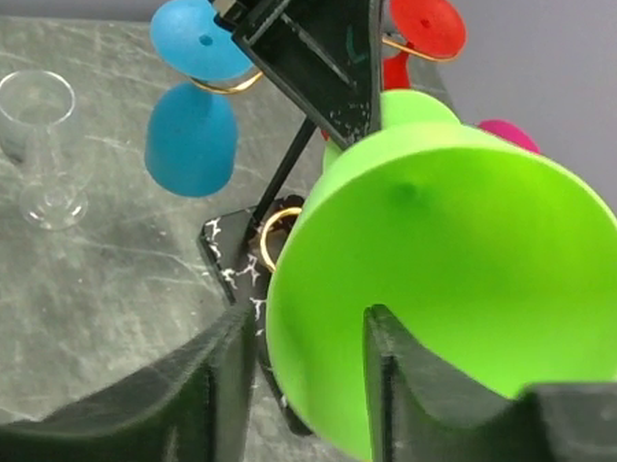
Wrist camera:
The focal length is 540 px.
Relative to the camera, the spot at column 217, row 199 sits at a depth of sixty-six centimetres.
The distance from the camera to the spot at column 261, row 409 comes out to fifty-seven centimetres.
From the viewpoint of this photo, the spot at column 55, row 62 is sixty-seven centimetres away.
